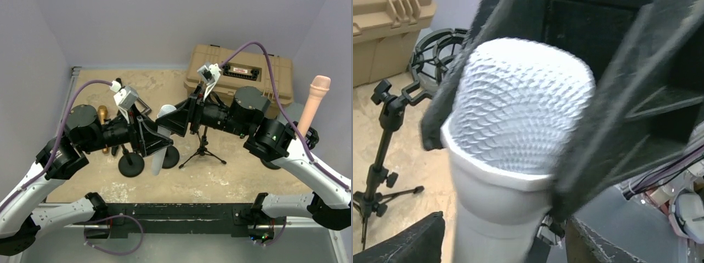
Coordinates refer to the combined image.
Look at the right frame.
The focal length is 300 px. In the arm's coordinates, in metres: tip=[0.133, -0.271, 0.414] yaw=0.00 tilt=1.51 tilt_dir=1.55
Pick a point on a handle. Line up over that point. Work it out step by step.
Handle: pixel (489, 259)
Spot straight below the gripper: (505, 220)
Error right in the picture ≈ -0.013 m
Error up in the picture ≈ -0.028 m
Picture right, in the arm's axes = (cos(yaw), sin(yaw)) = (cos(0.00), sin(0.00)) = (1.000, 0.000)
Picture up, in the arm's axes = (-sin(yaw), cos(yaw)) = (0.000, 1.000)
Move = error right * picture right + error up * picture up = -0.013 * (1.000, 0.000) + (-0.028) * (0.000, 1.000) = (-0.013, -0.028) m
New position = tip + move = (0.133, -0.271) + (-0.013, -0.028) = (0.120, -0.299) m
Length of the move = sqrt((-0.013)^2 + (-0.028)^2) = 0.031 m
Lined up to begin with (within 0.02 m)? 0.031 >= 0.02, so no
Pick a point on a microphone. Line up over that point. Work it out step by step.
Microphone: pixel (517, 119)
Spot straight below the gripper: (505, 220)
Error right in the picture ≈ -0.028 m (measured parallel to the ground, though from here the point appears right of the landing spot)
Error up in the picture ≈ -0.009 m (measured parallel to the ground, though from here the point appears above the landing spot)
Picture right, in the arm's axes = (cos(yaw), sin(yaw)) = (cos(0.00), sin(0.00)) = (1.000, 0.000)
Picture up, in the arm's axes = (-sin(yaw), cos(yaw)) = (0.000, 1.000)
Move = error right * picture right + error up * picture up = -0.028 * (1.000, 0.000) + (-0.009) * (0.000, 1.000) = (-0.028, -0.009) m
New position = tip + move = (0.133, -0.271) + (-0.028, -0.009) = (0.105, -0.280) m
Length of the move = sqrt((-0.028)^2 + (-0.009)^2) = 0.029 m
Lined up to begin with (within 0.02 m)? 0.029 >= 0.02, so no
